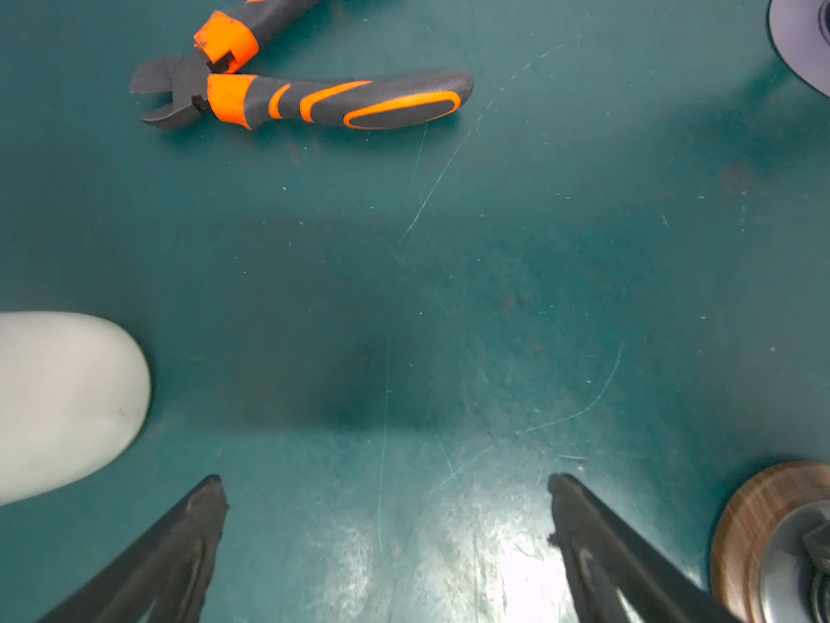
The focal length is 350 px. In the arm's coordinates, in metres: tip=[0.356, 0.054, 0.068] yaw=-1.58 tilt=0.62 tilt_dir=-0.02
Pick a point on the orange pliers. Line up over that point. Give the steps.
Orange pliers: pixel (246, 100)
Spot straight below the gripper: (384, 449)
Gap right in the picture ≈ -0.060 m
Gap up in the picture ≈ 0.142 m
Picture right, in the arm's axes = (cos(yaw), sin(yaw)) = (cos(-1.58), sin(-1.58)) = (-0.009, -1.000)
Picture up, in the arm's axes = (-sin(yaw), cos(yaw)) = (1.000, -0.009)
Move = gap right × picture right + gap up × picture up = -0.060 × (-0.009, -1.000) + 0.142 × (1.000, -0.009) = (0.143, 0.059) m
Goal = tip + move = (0.356, 0.054) + (0.143, 0.059) = (0.499, 0.113) m
Distance to move = √(0.143² + 0.059²) = 0.155 m
Lined up already (within 0.02 m)? 0.155 ≥ 0.02, so no
